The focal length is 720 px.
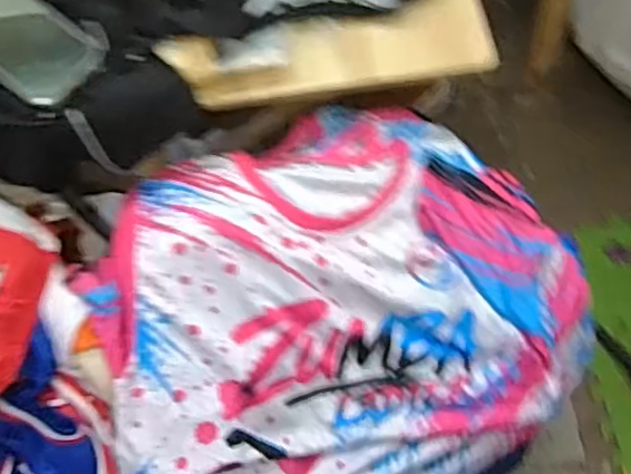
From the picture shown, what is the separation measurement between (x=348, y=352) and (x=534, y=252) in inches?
9.40

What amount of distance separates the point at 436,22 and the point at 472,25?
4.0 cm

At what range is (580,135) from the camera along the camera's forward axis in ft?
5.135

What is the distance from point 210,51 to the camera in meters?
0.766

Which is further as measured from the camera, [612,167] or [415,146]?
[612,167]

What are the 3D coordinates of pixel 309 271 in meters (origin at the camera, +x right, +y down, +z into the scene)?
(-0.006, 0.037, 0.753)

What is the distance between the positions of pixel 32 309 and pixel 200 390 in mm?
176

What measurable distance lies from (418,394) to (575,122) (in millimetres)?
1045

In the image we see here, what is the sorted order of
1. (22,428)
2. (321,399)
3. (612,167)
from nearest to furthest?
(22,428)
(321,399)
(612,167)

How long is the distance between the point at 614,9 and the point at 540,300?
2.816 feet

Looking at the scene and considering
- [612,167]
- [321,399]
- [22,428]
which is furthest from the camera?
[612,167]

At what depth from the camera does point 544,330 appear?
78.4 cm

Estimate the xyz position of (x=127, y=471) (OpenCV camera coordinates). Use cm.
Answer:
(-18.4, 23.0, 70.8)

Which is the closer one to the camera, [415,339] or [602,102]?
[415,339]

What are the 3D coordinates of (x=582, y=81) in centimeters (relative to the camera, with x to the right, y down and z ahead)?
(60.9, -35.3, 161.8)

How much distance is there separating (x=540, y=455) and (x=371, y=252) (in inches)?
25.89

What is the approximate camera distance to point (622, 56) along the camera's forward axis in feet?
4.604

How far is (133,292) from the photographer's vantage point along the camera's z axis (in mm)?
736

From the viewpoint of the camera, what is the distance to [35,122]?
72.3 cm

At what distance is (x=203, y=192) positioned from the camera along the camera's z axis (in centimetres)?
76.9

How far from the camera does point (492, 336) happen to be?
2.538 ft

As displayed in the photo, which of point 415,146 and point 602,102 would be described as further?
point 602,102

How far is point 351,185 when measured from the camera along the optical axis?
77.8 centimetres
